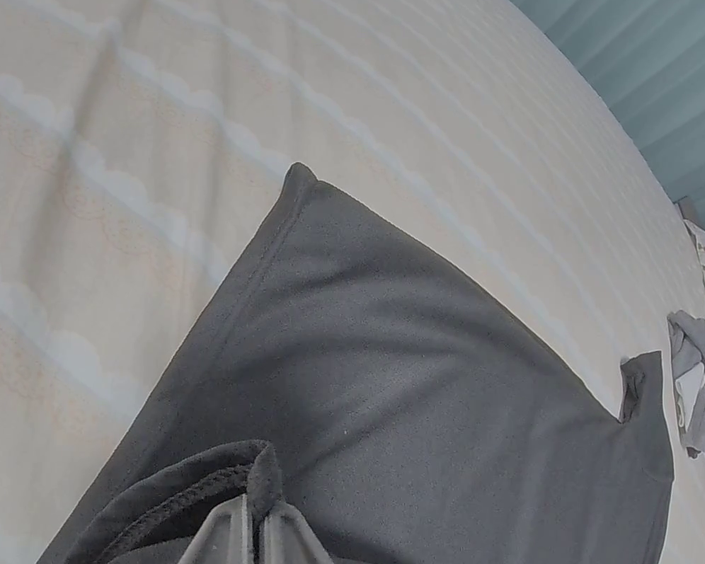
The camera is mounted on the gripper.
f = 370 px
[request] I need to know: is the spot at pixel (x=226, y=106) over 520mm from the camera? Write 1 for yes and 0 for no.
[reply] 0
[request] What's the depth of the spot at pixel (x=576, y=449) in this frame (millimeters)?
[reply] approximately 274mm
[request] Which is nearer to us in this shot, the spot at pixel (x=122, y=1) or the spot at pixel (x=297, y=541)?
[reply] the spot at pixel (x=297, y=541)
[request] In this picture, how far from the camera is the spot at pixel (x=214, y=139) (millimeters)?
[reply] approximately 194mm
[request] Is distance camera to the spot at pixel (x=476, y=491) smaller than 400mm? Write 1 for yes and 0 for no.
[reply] 1
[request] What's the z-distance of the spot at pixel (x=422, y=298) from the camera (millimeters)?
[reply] approximately 221mm
